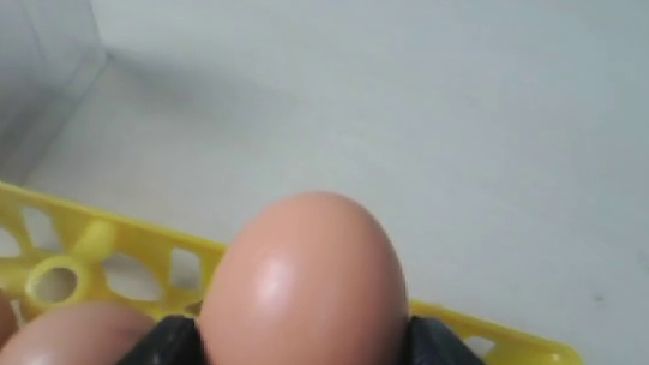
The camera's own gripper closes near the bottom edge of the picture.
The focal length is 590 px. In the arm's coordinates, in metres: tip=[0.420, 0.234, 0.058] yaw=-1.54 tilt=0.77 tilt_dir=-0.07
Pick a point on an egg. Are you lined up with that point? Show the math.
Egg: at (302, 299)
Where the gripper would land, going straight down: (304, 357)
Offset right in the picture ≈ -0.003 m
Offset up in the picture ≈ 0.007 m
Picture right, in the arm's axes = (cos(yaw), sin(yaw)) = (cos(-1.54), sin(-1.54)) = (0.031, -1.000)
Picture up, in the arm's axes = (-sin(yaw), cos(yaw)) = (1.000, 0.031)
Move = offset right × picture right + offset up × picture up = -0.003 × (0.031, -1.000) + 0.007 × (1.000, 0.031) = (0.007, 0.003) m
New position = tip + move = (0.420, 0.234) + (0.007, 0.003) = (0.427, 0.237) m
Distance to move = √(0.007² + 0.003²) = 0.008 m
Lined up (within 0.02 m)? 0.008 < 0.02, so yes
